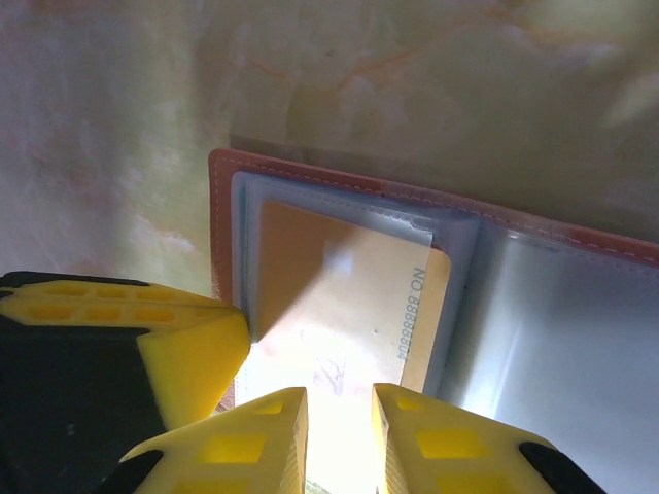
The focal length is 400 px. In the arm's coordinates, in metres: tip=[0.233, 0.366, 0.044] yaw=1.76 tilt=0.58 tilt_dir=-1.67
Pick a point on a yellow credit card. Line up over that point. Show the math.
Yellow credit card: pixel (350, 298)
Spot straight below the gripper: (372, 369)
Offset right in the picture ≈ -0.005 m
Offset up in the picture ≈ 0.019 m
Picture right, in the arm's axes = (cos(yaw), sin(yaw)) = (cos(1.76), sin(1.76)) = (-0.188, 0.982)
Picture up, in the arm's axes = (-sin(yaw), cos(yaw)) = (-0.982, -0.188)
Move = offset right × picture right + offset up × picture up = -0.005 × (-0.188, 0.982) + 0.019 × (-0.982, -0.188) = (-0.018, -0.008) m
Target = tip + move = (0.233, 0.366) + (-0.018, -0.008) = (0.215, 0.358) m
Length of the move = √((-0.018)² + (-0.008)²) = 0.01970 m
Lined up to begin with (within 0.02 m)? 0.01970 < 0.02, so yes
